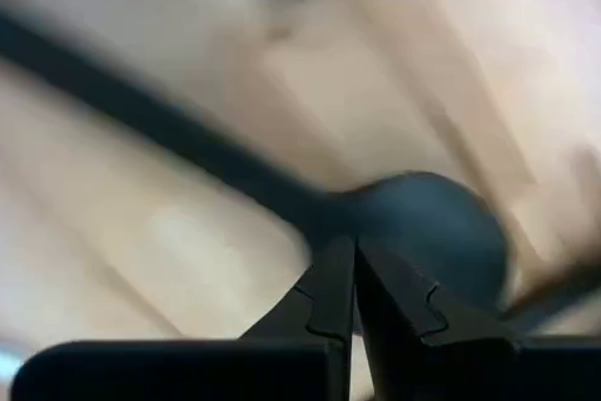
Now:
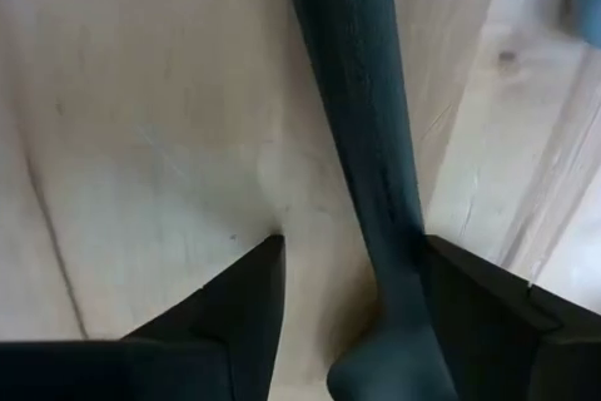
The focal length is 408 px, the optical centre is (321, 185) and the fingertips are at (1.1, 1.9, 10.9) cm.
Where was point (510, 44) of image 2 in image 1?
[266, 22]
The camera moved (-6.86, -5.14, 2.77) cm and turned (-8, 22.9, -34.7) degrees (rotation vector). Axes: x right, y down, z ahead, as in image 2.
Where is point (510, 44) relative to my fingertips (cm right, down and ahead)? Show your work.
Match in image 1: (266, 22)
Lens distortion: small
Without the rotation = (266, 22) rotated by (8, -22.9, 34.7) degrees = (229, -120)
Disparity in x = 229 - 510 = -281 px
Pixels from centre = 229 - 321 = -92 px
Depth = (focal length * move right - pixels from centre * move ahead) / disparity = (408 * (-6.86) - (-92) * 2.77) / (-281) = (-2798.88 - (-254.84)) / (-281) = -2544.04 / (-281) = 9.1 cm
Right of the camera = (x - centre x) * depth / focal length = (510 - 321) * 9.1 / 408 = 4.2 cm
Down from the camera = (y - centre y) * depth / focal length = (44 - 185) * 9.1 / 408 = -3.1 cm
From the fingertips = (right, down, depth) - fingertips = (4.2, -3.1, 9.1) - (1.1, 1.9, 10.9) = (3.1, -5.0, -1.8) cm
If I closed now, would that point be between the fingertips? no
